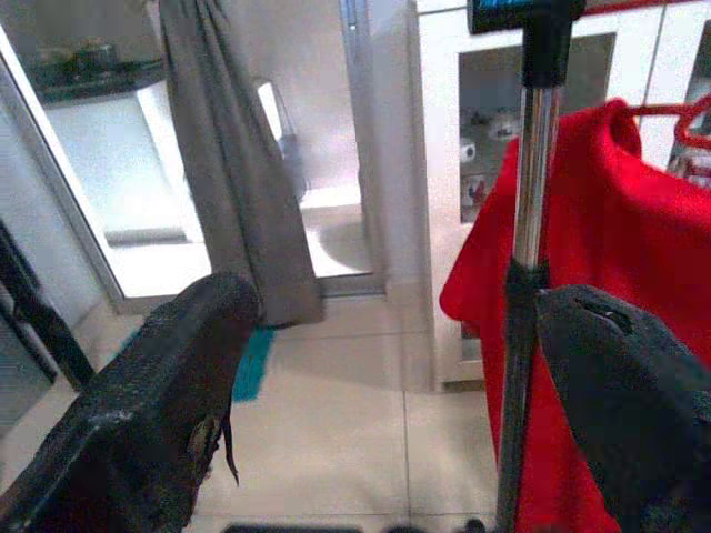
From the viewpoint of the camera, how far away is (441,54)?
2.292 ft

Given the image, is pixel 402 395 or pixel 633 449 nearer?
pixel 633 449

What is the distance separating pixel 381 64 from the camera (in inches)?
40.00

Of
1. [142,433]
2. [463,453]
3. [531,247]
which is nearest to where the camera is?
[142,433]

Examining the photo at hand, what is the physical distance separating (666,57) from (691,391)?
82.2 cm

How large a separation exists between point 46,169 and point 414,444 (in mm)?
1283

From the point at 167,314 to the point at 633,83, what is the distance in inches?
32.88

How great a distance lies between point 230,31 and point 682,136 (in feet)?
2.895

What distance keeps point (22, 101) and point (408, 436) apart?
52.53 inches

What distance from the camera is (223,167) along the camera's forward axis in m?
1.046

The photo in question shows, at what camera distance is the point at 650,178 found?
0.288 m

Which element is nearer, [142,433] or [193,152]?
[142,433]

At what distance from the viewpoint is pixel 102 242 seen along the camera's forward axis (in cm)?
145.9

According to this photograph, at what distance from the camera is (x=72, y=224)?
4.598ft

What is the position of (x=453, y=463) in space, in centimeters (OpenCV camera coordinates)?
(19.6, 41.7, 95.9)

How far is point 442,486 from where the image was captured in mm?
918

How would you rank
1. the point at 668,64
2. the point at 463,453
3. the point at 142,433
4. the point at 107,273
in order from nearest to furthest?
the point at 142,433
the point at 668,64
the point at 463,453
the point at 107,273

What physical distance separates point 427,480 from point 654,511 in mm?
963

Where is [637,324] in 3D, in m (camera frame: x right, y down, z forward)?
(0.046, 0.010, 0.075)

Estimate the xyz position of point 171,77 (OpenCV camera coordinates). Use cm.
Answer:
(-40.0, -40.2, 94.2)

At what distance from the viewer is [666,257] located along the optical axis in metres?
0.285

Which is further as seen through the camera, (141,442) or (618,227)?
(618,227)

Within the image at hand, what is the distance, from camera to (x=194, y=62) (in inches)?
36.45
